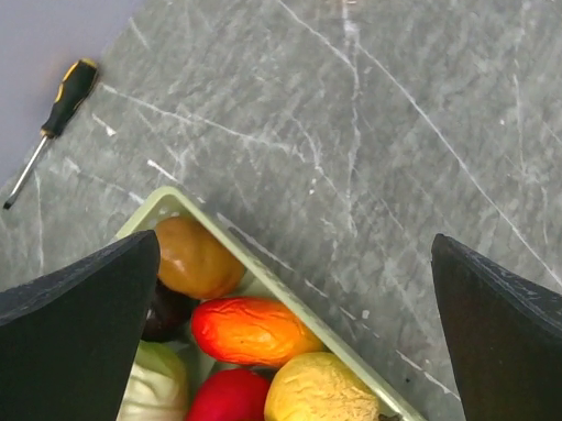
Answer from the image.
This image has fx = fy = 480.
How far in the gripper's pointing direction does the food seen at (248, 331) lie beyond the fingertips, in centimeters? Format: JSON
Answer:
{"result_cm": 6.7}
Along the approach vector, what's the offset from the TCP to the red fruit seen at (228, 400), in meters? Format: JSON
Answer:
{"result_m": 0.017}
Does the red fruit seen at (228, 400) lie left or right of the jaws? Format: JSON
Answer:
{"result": "left"}
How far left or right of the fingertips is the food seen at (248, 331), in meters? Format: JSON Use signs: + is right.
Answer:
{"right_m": -0.046}
